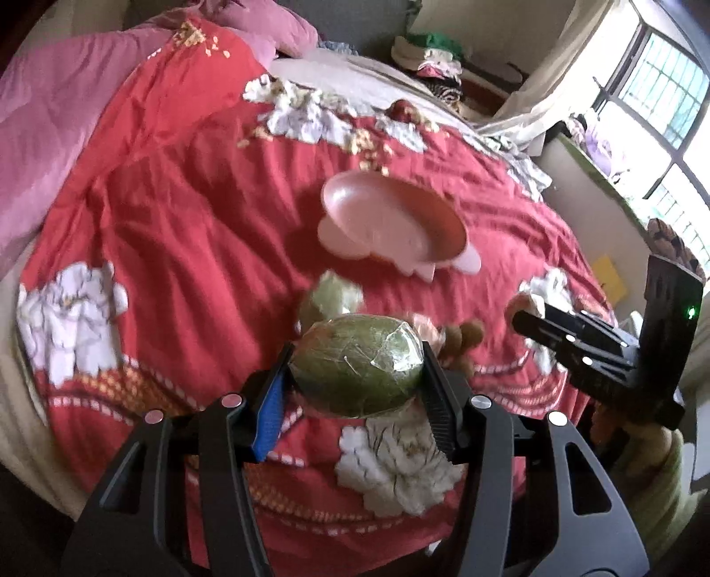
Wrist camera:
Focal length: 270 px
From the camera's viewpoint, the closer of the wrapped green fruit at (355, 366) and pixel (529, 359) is the wrapped green fruit at (355, 366).
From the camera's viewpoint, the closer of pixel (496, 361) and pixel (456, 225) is pixel (496, 361).
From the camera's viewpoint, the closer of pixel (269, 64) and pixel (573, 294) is pixel (573, 294).
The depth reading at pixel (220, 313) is six inches.
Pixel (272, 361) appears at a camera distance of six inches.
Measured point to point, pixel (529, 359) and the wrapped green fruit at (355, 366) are nine inches apart.
